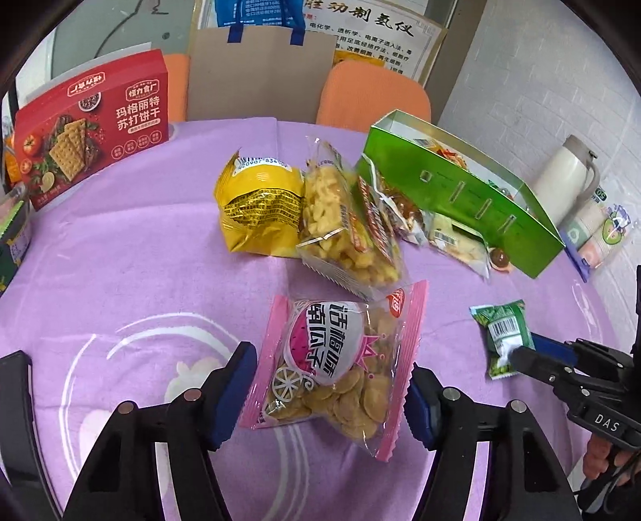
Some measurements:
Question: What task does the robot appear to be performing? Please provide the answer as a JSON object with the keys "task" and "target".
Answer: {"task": "picking up or handling packaged items on a table", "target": "snack packet"}

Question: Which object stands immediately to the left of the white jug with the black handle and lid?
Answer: The open green box

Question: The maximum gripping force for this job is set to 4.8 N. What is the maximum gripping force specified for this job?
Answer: The maximum gripping force is 4.8 N.

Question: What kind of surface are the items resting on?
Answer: A table with a purple cloth

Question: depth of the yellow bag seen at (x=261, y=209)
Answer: Estimated at 13.2 centimeters.

